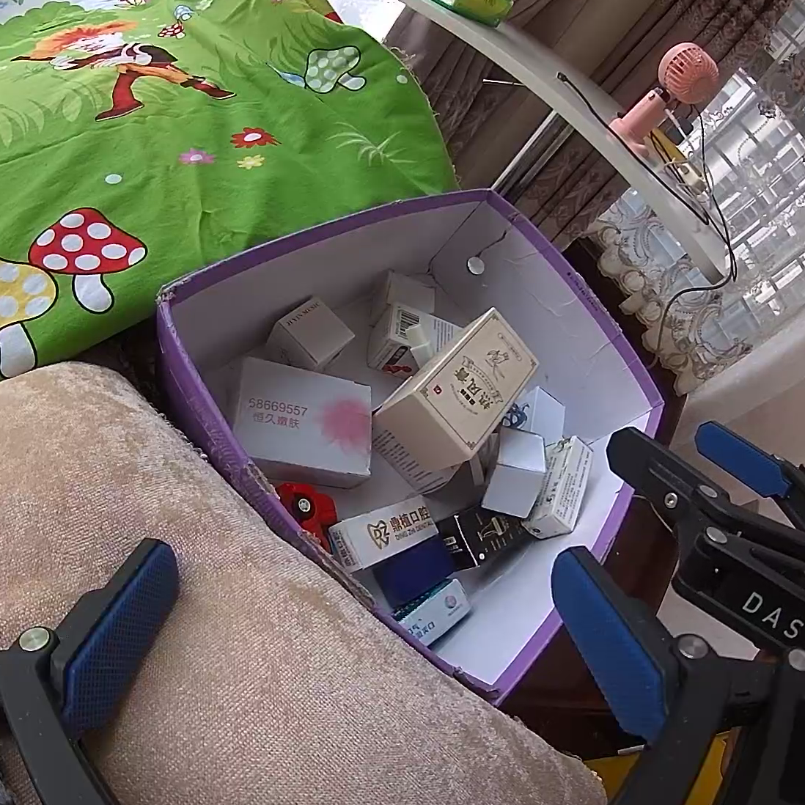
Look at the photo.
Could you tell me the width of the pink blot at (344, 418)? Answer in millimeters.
Around 32mm, I'd say.

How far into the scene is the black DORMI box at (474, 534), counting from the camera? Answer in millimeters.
Estimated at 284mm.

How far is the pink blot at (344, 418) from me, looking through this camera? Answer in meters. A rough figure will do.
Its depth is about 0.28m.

